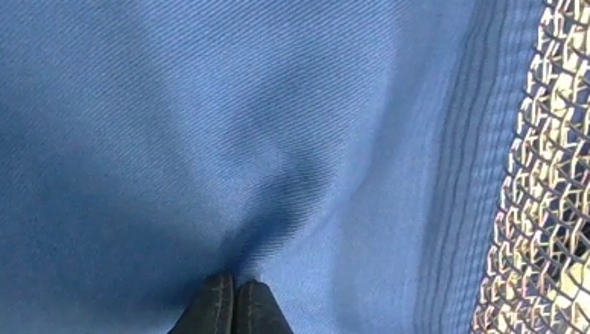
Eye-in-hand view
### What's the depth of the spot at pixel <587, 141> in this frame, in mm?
approximately 163 millimeters

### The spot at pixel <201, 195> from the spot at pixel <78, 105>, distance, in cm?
approximately 3.2 centimeters

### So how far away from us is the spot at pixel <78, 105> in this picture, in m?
approximately 0.115 meters

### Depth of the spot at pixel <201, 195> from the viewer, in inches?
approximately 5.3 inches

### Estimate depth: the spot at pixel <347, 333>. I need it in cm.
approximately 17.7 centimeters

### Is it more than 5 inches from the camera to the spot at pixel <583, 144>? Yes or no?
yes

